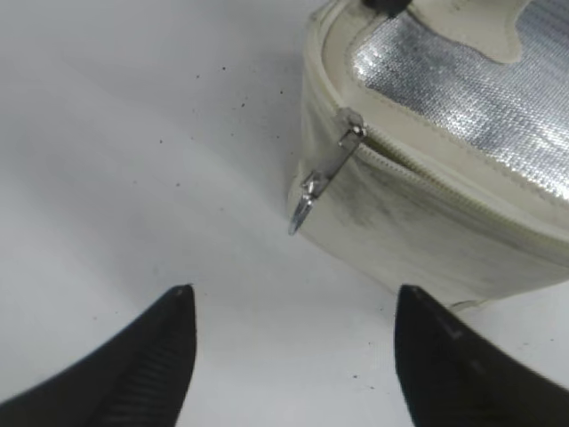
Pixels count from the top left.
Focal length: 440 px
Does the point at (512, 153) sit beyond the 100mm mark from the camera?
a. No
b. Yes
b.
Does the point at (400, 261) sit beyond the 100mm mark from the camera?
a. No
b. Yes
b.
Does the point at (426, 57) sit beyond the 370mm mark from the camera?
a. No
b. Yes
a.
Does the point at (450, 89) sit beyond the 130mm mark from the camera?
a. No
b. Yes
b.
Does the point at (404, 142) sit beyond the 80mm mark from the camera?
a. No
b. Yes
b.
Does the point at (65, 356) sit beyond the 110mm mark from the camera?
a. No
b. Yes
b.
